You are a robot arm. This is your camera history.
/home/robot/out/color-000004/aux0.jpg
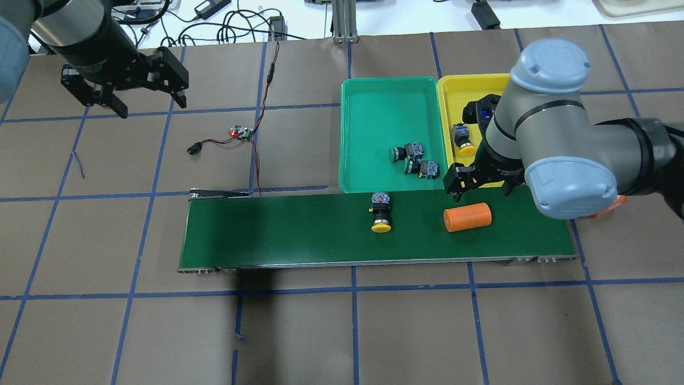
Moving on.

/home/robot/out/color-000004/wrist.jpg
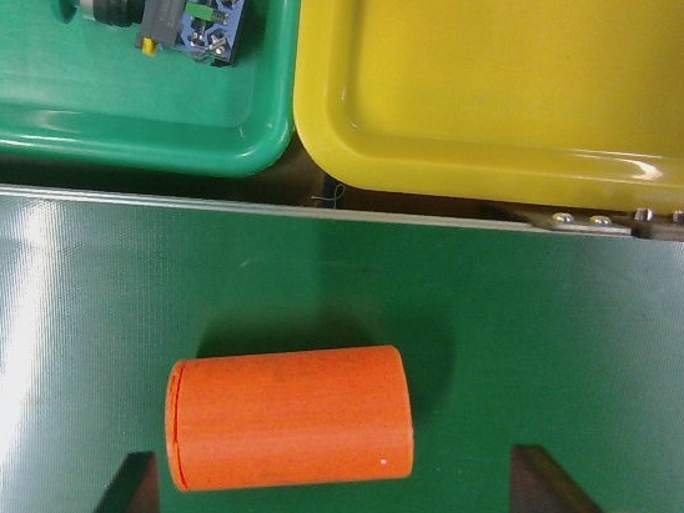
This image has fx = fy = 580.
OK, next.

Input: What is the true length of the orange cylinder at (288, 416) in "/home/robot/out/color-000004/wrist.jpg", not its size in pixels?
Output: 3.2 in.
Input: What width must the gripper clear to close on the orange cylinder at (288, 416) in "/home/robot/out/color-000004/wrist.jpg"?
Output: 1.7 in.
